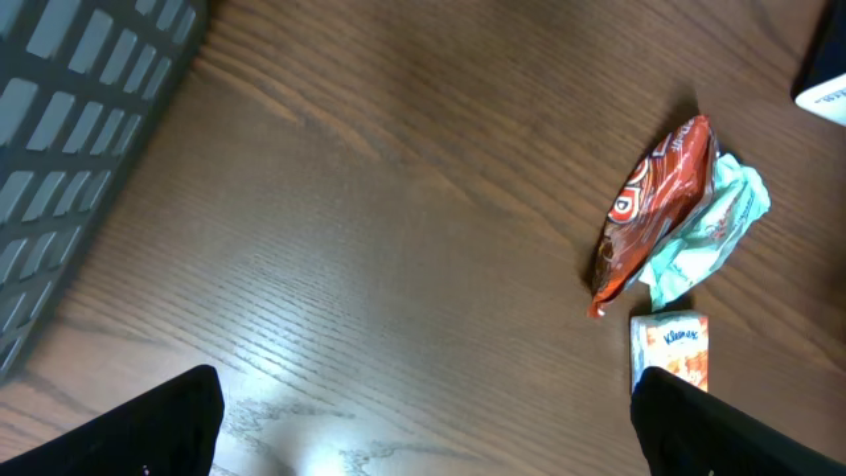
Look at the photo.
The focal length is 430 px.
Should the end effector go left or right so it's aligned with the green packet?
From what I can see, right.

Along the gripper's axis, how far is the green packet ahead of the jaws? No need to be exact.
About 8 inches, forward only.

